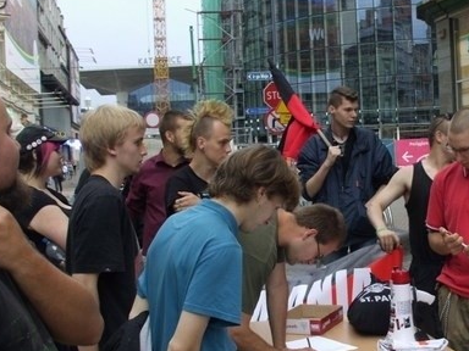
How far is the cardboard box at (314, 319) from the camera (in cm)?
415.6
